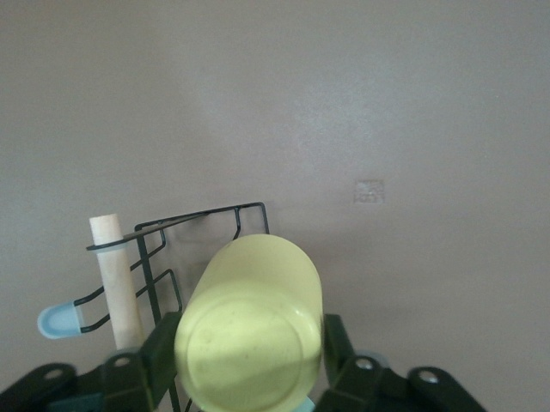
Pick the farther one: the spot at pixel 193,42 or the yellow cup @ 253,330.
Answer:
The spot at pixel 193,42
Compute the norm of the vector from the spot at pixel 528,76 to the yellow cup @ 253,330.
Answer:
351 mm
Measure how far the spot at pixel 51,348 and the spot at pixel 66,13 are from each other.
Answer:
353 mm
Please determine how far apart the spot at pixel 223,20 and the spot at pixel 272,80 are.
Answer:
77 mm
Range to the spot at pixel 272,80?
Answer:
325 mm
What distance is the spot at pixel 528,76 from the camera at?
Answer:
310 mm
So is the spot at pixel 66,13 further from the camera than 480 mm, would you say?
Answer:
Nope
